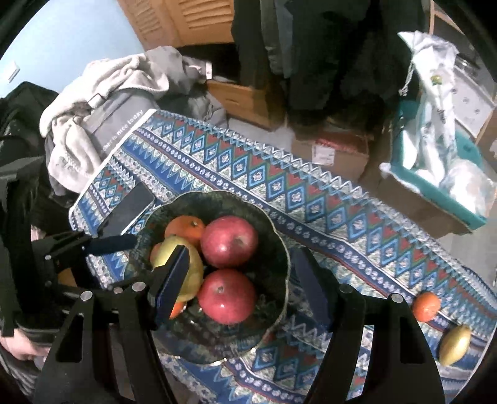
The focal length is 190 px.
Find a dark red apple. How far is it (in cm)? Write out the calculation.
Location: (228, 241)
Endpoints: (200, 241), (257, 241)
Apparent span = 257 − 200 = 57 px
Real span ≈ 7.1 cm
Distance = focal length × real span / apparent span = 190 × 7.1 / 57 = 23.7 cm
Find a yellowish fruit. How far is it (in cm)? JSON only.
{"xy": [194, 279], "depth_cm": 19.5}
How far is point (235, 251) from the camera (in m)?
0.222
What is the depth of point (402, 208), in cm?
35.3
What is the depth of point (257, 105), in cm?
70.1
